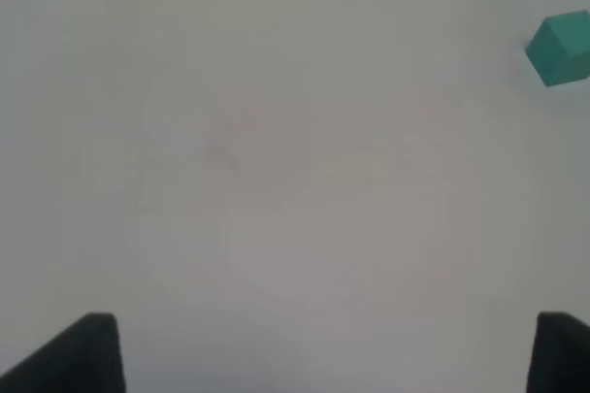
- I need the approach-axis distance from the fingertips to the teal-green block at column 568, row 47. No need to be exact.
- 14 in
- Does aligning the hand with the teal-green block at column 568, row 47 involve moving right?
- Yes
